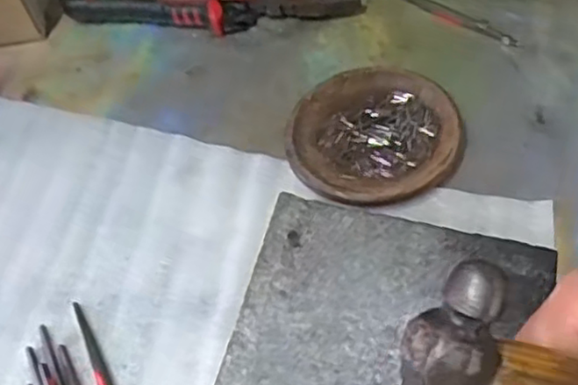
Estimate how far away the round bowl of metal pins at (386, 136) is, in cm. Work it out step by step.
Opposite edges: (286, 136), (465, 136)
Physical span ≈ 12.1 cm
Span in the image = 465 - 286 = 179 px
Focal length ≈ 680 px
Depth = focal length · physical span / span in the image = 680 · 12.1 / 179 = 46.0 cm
